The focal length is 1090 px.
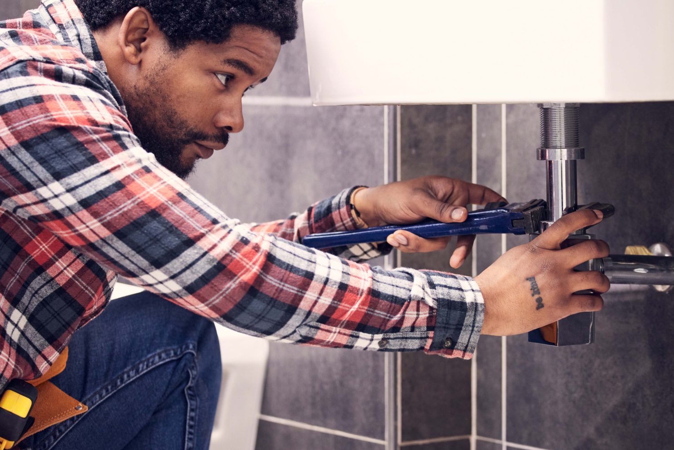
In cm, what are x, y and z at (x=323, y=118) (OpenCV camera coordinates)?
(-2, -16, 163)

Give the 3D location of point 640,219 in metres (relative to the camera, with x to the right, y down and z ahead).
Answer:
(0.39, -0.01, 1.40)

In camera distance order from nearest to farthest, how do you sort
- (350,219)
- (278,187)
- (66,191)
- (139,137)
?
(66,191) < (139,137) < (350,219) < (278,187)

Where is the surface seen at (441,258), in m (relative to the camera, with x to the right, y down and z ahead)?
(0.15, 0.05, 1.59)

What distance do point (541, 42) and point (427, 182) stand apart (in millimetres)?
375

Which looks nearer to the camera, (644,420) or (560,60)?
(560,60)

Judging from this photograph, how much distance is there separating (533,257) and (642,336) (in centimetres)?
42

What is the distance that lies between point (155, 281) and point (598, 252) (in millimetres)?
429

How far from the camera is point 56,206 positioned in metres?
0.95

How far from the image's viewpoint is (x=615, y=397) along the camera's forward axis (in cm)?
145

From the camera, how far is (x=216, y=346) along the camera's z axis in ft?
4.58

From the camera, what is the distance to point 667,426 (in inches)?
54.8

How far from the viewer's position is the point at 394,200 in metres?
1.33

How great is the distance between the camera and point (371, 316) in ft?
3.37

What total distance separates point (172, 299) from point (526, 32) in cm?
41

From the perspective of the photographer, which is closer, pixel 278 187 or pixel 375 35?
pixel 375 35

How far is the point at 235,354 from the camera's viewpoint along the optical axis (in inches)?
67.5

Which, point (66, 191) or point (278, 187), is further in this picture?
point (278, 187)

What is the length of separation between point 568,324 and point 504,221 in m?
0.13

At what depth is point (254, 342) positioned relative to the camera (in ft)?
5.65

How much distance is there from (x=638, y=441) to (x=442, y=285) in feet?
1.74

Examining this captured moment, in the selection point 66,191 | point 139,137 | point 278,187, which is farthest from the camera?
point 278,187

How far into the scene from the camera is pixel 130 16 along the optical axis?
111cm
